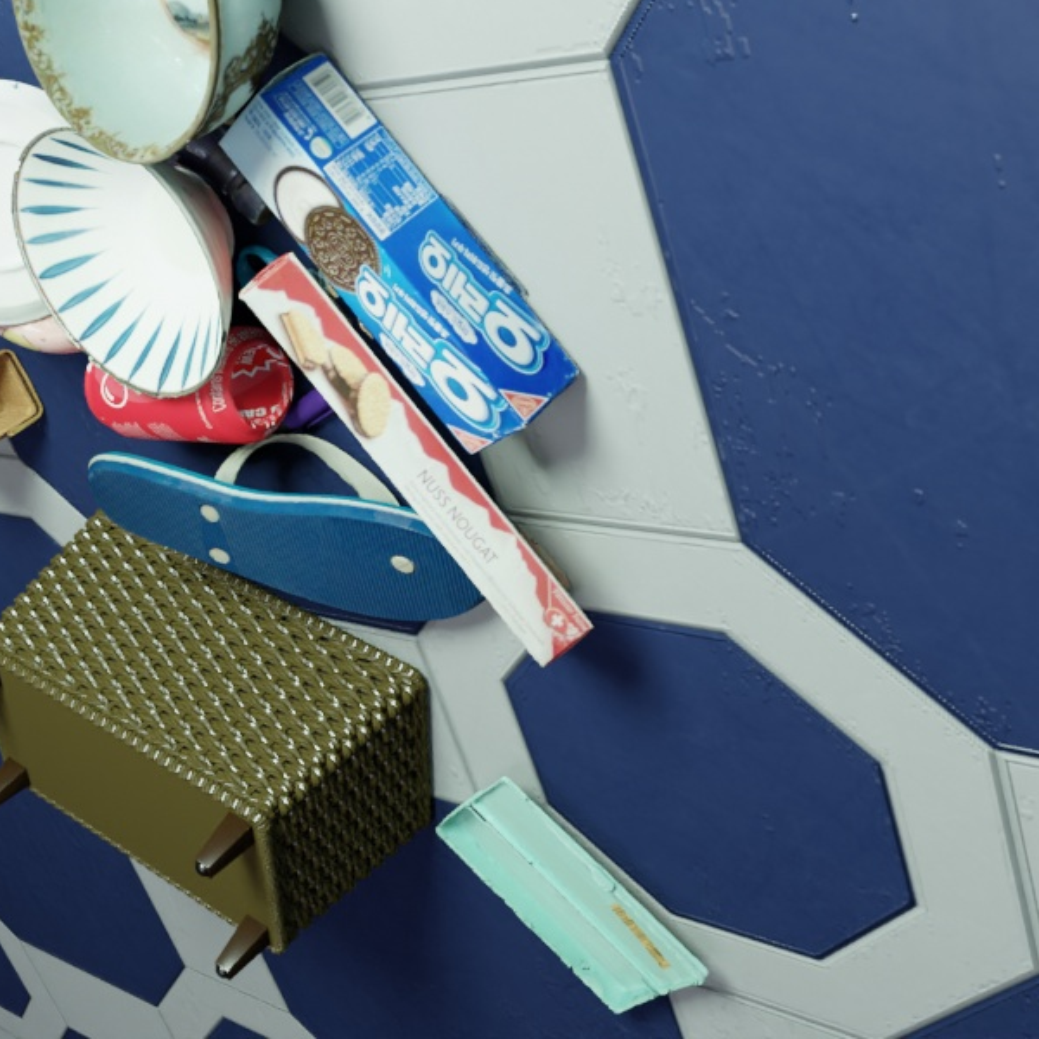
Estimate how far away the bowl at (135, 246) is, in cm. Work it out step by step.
Edge pixels: (38, 136), (195, 391)
Real span parallel to the image plane ≈ 18.1 cm
Apparent span = sqrt((195 - 38)^2 + (391 - 136)^2) = 299 px
Focal length ≈ 1590 px
Distance from the camera = focal length * real span / apparent span = 1590 * 18.1 / 299 = 96.3 cm
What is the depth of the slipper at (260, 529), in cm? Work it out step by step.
Edge pixels: (107, 452), (475, 607)
Real span parallel to the image plane ≈ 26.4 cm
Apparent span = sqrt((475 - 107)^2 + (607 - 452)^2) = 399 px
Distance from the camera = focal length * real span / apparent span = 1590 * 26.4 / 399 = 105.2 cm
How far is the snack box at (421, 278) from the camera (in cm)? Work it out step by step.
Edge pixels: (262, 86), (535, 416)
Real span parallel to the image plane ≈ 23.1 cm
Apparent span = sqrt((535 - 262)^2 + (416 - 86)^2) = 428 px
Distance from the camera = focal length * real span / apparent span = 1590 * 23.1 / 428 = 85.8 cm
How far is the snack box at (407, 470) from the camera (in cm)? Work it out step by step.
Edge pixels: (262, 270), (568, 646)
Real span parallel to the image plane ≈ 27.8 cm
Apparent span = sqrt((568 - 262)^2 + (646 - 270)^2) = 485 px
Distance from the camera = focal length * real span / apparent span = 1590 * 27.8 / 485 = 91.1 cm
